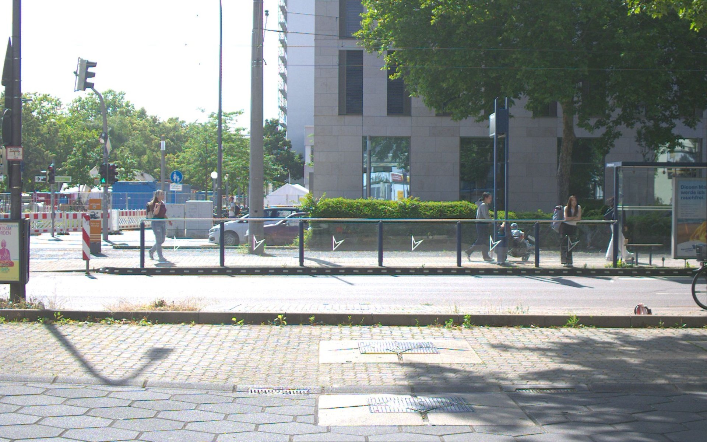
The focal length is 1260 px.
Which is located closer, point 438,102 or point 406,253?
point 406,253

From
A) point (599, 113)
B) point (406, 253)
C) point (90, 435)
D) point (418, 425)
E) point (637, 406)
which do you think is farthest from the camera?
point (599, 113)

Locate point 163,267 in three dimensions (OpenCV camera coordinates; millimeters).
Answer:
(-4236, 1135, 28433)

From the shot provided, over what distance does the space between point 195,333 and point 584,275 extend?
52.1 feet

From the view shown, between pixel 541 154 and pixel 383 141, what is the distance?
8.16 m

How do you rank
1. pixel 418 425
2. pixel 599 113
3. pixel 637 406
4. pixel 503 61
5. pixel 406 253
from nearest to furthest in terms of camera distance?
pixel 418 425 < pixel 637 406 < pixel 406 253 < pixel 503 61 < pixel 599 113

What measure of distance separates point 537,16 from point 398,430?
41544 millimetres

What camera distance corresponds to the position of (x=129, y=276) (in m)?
27.5

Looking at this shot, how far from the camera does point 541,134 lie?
64.9m

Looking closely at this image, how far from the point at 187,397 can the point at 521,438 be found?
9.83 feet

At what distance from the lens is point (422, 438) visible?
8.57 m

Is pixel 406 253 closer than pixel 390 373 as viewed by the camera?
No

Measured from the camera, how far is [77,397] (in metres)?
10.0

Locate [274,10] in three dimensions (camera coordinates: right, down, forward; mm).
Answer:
(-2115, -5665, 34970)

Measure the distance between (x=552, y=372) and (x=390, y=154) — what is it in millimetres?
53847

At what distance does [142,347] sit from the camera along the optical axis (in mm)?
12747

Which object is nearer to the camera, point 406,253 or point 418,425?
point 418,425

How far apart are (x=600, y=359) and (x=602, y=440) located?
406 centimetres

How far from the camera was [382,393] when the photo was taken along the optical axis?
10613 mm

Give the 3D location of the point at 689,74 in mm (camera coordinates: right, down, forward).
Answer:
(13220, -5505, 49253)

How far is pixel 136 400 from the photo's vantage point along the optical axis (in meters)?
9.82

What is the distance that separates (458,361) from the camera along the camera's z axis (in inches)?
480

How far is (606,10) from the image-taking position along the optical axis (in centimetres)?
4709
